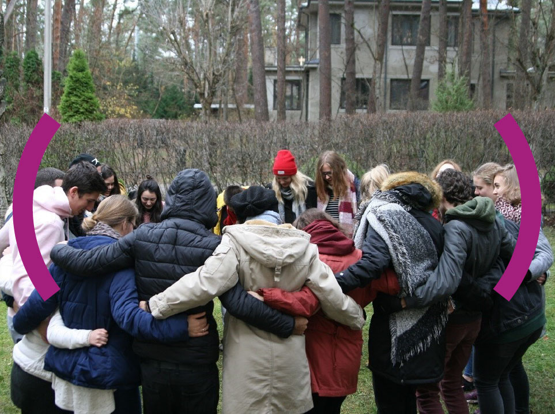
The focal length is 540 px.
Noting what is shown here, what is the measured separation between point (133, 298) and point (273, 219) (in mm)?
1486

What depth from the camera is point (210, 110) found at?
19.3 meters

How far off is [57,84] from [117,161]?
1170cm

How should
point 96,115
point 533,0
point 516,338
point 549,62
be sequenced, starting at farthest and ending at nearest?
point 533,0, point 549,62, point 96,115, point 516,338

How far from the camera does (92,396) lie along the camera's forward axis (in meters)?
3.04

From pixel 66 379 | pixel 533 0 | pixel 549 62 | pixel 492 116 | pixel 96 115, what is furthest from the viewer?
pixel 533 0

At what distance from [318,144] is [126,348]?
34.3 ft

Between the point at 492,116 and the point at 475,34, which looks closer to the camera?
the point at 492,116

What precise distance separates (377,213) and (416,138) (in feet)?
34.8

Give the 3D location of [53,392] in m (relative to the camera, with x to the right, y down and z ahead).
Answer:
(-1.38, 1.14, 3.30)

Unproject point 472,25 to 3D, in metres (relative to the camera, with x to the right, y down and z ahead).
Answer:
(10.84, -10.07, 29.83)

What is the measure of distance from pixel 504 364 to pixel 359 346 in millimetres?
1113

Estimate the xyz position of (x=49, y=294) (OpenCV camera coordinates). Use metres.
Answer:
(-1.30, 0.50, 3.06)

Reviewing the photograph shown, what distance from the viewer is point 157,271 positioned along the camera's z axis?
2.95 m

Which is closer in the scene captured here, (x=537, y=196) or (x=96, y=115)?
(x=537, y=196)

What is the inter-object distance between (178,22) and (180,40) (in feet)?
2.14

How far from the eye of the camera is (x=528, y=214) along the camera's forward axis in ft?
12.9

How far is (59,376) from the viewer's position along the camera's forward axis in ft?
10.1

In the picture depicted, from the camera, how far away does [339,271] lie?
3268 mm

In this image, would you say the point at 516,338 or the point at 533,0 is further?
the point at 533,0

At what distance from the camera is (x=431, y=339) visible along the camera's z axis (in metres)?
3.38

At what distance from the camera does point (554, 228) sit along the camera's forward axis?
1380 cm

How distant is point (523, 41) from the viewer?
22031mm
